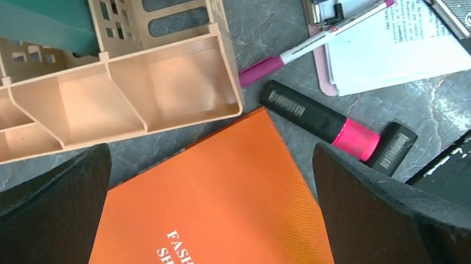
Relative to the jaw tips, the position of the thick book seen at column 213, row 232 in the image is lower.
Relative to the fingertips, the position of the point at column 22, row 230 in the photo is lower.
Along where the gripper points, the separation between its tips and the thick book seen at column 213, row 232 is 0.024 m.
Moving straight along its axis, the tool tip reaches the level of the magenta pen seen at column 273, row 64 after 0.140 m.
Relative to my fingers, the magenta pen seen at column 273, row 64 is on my right.
